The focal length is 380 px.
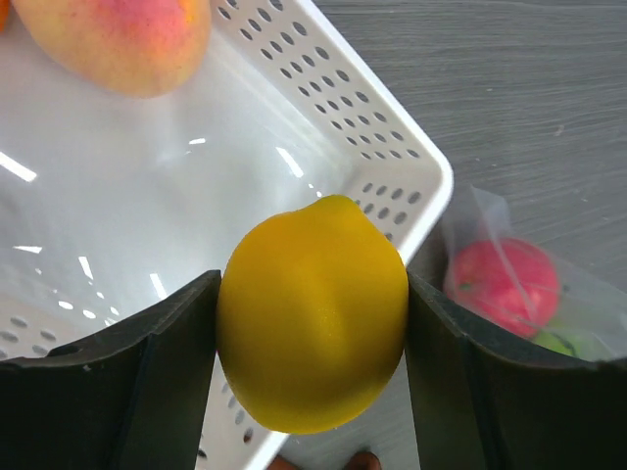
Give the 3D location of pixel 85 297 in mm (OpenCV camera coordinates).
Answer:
(-133, 35, 221)

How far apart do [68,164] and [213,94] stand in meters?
0.089

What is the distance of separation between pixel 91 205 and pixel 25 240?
0.037 m

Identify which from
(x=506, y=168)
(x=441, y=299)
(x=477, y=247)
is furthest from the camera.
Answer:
(x=506, y=168)

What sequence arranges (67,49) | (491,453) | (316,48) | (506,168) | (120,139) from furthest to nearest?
(506,168) > (120,139) > (316,48) > (67,49) > (491,453)

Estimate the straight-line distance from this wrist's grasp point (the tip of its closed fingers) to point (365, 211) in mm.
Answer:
109

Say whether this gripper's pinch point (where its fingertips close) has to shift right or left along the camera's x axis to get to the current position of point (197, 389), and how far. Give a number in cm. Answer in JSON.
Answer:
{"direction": "left", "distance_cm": 3.2}

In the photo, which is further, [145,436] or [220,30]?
[220,30]

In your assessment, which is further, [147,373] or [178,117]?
[178,117]

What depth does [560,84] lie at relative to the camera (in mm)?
355

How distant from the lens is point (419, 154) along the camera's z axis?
211 millimetres

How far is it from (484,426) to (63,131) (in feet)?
0.748

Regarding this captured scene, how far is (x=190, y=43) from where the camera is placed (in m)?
0.169

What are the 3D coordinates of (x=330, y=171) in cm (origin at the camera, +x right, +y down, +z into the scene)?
(1.2, -4.6, 27.2)

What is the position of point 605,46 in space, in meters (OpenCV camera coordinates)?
(0.284, -0.185, 0.370)

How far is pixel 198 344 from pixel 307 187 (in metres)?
0.169

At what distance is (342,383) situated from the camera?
10.6 centimetres

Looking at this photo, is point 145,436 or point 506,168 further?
point 506,168

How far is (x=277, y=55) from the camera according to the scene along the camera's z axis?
8.21 inches

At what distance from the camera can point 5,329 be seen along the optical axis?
0.179 meters

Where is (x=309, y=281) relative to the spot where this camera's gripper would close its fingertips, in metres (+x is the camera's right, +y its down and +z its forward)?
(0.001, -0.004, -0.042)

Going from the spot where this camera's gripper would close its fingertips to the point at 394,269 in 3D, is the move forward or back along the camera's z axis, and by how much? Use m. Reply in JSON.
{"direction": "back", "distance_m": 0.030}

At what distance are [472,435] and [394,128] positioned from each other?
0.161 meters

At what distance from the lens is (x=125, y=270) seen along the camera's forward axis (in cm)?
22.8

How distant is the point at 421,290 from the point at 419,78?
222 mm

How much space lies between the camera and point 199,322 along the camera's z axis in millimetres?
115

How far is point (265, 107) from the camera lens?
24.3 centimetres
